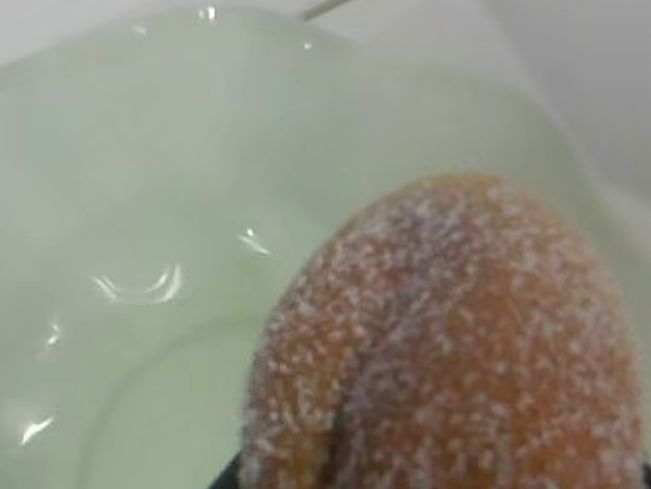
Prompt: What's the distance from my viewpoint to pixel (195, 177)? Round it.
Response: ~23cm.

Prompt: At which pixel can you see the bread, and how far away, in centimeters?
Response: (448, 394), 9cm

